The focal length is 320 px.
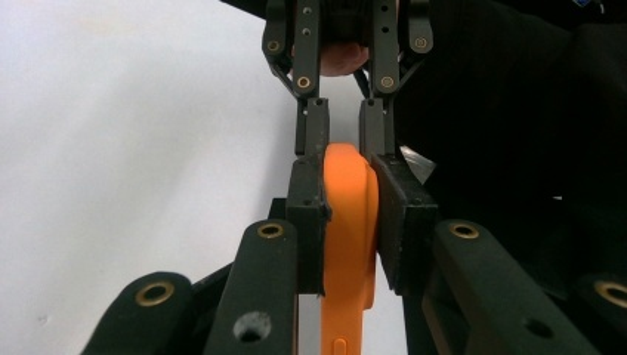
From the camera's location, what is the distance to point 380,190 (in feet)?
0.313

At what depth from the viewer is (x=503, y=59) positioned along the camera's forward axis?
261 millimetres

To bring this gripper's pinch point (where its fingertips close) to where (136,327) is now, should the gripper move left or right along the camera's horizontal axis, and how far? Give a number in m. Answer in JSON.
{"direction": "left", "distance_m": 0.037}

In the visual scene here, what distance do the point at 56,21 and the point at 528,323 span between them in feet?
1.332

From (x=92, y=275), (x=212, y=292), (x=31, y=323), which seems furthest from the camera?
(x=92, y=275)

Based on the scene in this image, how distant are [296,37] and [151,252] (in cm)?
17.6

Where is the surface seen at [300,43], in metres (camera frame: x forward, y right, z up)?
(0.140, -0.005, 0.059)

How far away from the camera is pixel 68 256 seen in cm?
20.2

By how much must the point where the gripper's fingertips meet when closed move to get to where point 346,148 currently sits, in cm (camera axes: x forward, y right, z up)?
(0.2, 0.2, 1.8)

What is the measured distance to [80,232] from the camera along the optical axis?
0.212 metres

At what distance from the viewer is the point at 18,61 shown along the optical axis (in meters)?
0.261

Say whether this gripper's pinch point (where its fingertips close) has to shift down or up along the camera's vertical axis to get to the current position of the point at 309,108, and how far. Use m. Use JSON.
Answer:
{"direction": "up", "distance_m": 0.036}

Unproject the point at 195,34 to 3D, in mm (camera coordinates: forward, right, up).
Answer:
(366, -135, 164)

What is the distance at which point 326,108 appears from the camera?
135mm

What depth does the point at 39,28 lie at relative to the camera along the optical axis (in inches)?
11.26

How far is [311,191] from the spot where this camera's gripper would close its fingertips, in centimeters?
3.1

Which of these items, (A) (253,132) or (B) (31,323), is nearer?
(B) (31,323)

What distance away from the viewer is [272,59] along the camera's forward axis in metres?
0.145

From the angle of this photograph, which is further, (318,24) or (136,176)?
(136,176)

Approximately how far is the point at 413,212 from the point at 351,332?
0.153 feet

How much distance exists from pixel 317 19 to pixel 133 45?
10.30 inches

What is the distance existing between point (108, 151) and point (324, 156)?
0.706 ft

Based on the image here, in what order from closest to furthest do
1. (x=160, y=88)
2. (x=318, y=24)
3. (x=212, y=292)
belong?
(x=212, y=292) → (x=318, y=24) → (x=160, y=88)

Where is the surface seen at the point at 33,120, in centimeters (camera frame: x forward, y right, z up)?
(23.9, -21.1, 4.3)

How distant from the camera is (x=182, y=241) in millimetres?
236

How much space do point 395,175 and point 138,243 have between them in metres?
0.202

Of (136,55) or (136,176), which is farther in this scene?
(136,55)
